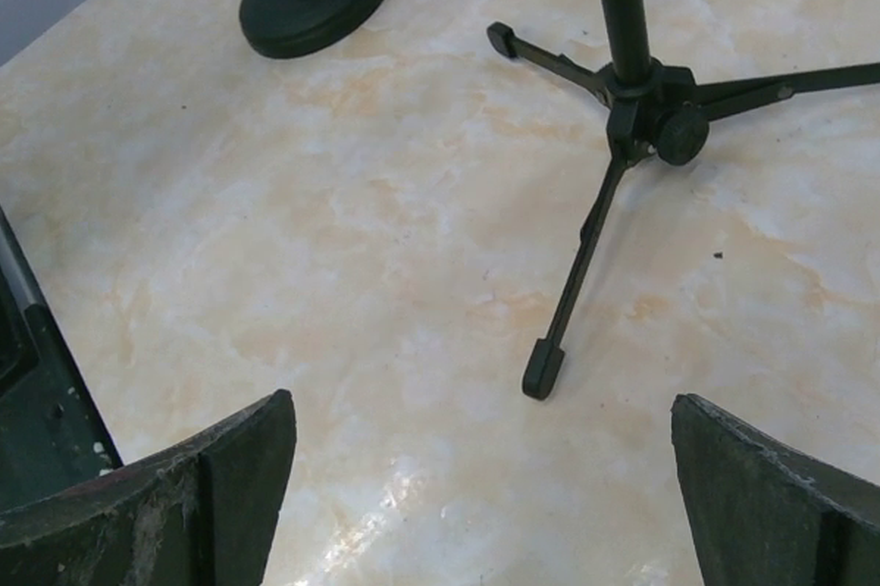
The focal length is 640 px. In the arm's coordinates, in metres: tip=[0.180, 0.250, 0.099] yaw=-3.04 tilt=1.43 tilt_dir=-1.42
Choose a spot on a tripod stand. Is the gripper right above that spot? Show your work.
Tripod stand: at (666, 109)
Going straight down, the gripper lands at: (564, 509)
Gap right in the picture: about 0.056 m
Gap up in the picture: about 0.139 m
Picture right, in the arm's axes = (cos(yaw), sin(yaw)) = (cos(-3.04), sin(-3.04)) = (-0.995, -0.101)
Picture up, in the arm's axes = (-sin(yaw), cos(yaw)) = (0.101, -0.995)
Move = gap right * picture right + gap up * picture up = 0.056 * (-0.995, -0.101) + 0.139 * (0.101, -0.995) = (-0.042, -0.144) m
Target = tip + move = (0.180, 0.250) + (-0.042, -0.144) = (0.138, 0.106) m
Distance to move = sqrt((-0.042)^2 + (-0.144)^2) = 0.150 m
Lined up (within 0.02 m)? 0.150 >= 0.02, so no
